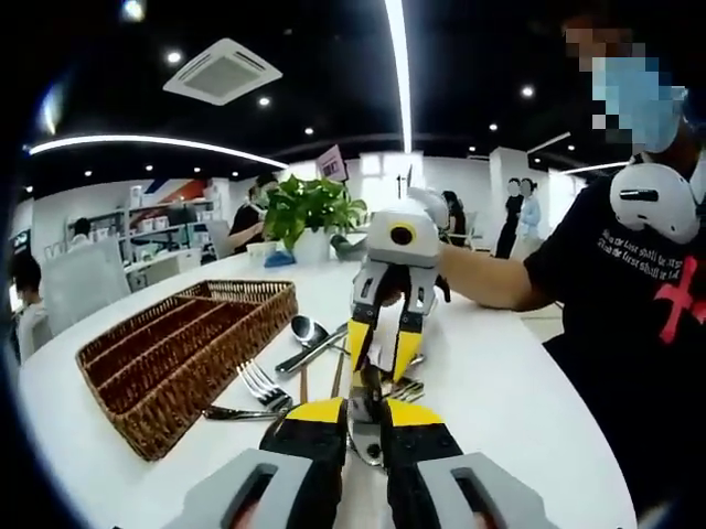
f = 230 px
(1) How far off is the potted plant at (309, 209) from whoever took this picture?
Solution: 2 ft
(2) closer to camera: point (386, 363) or point (487, 146)?
Solution: point (386, 363)
(3) How far are the potted plant at (309, 209) and point (487, 146) from each other?
Solution: 15 ft
(4) What distance is there between point (186, 263) and point (386, 363)?
Solution: 10 ft
(5) Could you estimate how far point (295, 110) is from the camera?
Solution: 8 ft
(6) Give the depth of point (186, 263) relative to the camera.
Solution: 7 ft
(7) Is it point (257, 251) or point (482, 192) that's closer to the camera?
Solution: point (257, 251)
